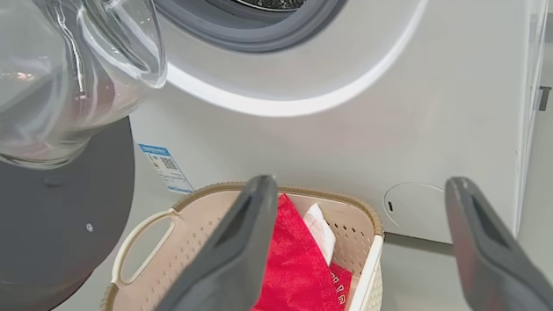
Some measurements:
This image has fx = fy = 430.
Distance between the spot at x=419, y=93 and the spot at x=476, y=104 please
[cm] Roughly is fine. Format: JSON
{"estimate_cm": 5}
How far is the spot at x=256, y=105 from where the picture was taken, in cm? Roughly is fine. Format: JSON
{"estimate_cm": 52}
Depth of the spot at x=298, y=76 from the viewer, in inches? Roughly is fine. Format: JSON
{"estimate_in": 19}
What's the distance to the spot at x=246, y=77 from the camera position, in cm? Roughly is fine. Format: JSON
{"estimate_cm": 51}
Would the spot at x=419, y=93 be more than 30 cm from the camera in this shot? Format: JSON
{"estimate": true}
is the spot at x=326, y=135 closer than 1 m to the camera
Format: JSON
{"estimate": true}
